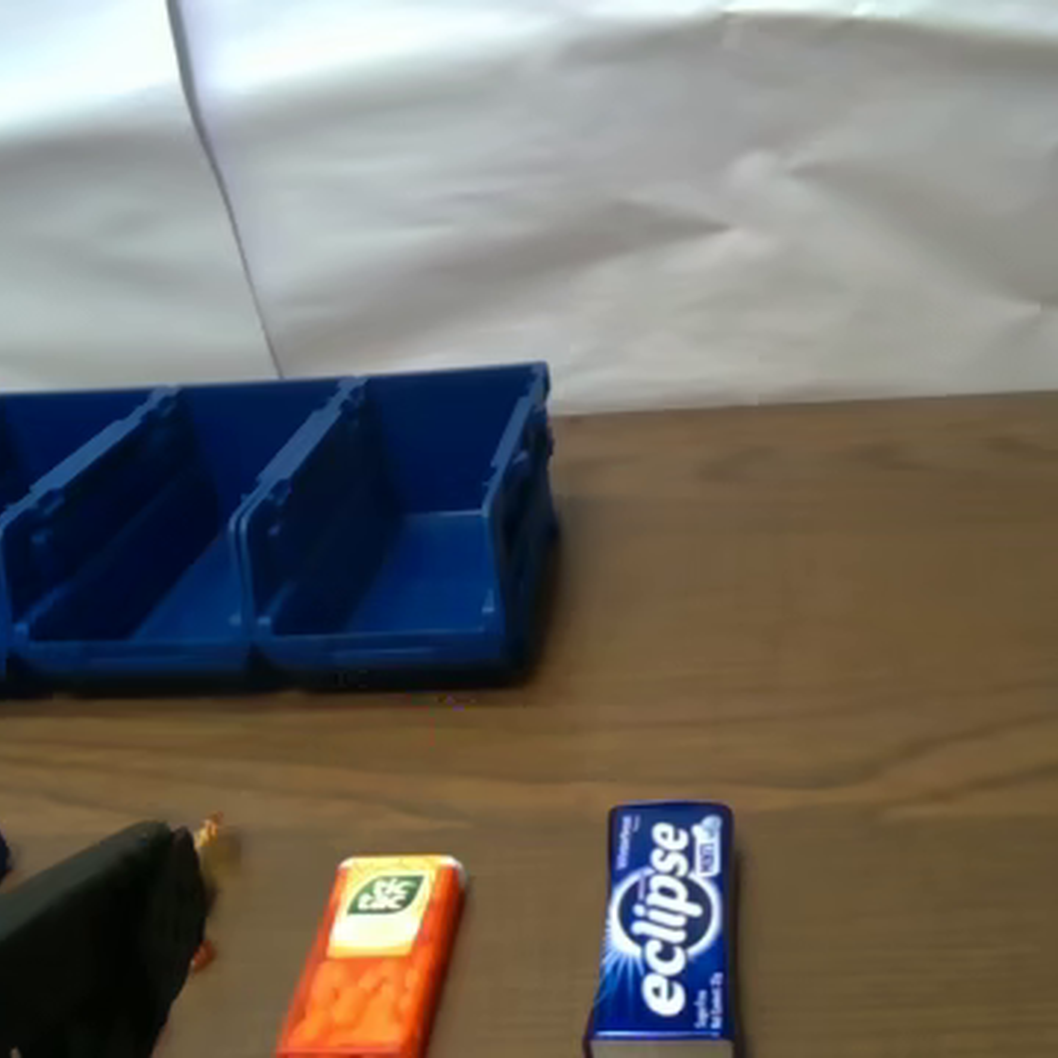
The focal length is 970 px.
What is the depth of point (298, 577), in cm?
39.0
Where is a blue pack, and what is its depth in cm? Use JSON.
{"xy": [668, 956], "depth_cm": 24.6}
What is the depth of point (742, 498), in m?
0.52
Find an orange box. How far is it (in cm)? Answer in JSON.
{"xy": [360, 1015], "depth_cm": 25.3}
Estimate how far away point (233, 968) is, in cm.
28.7
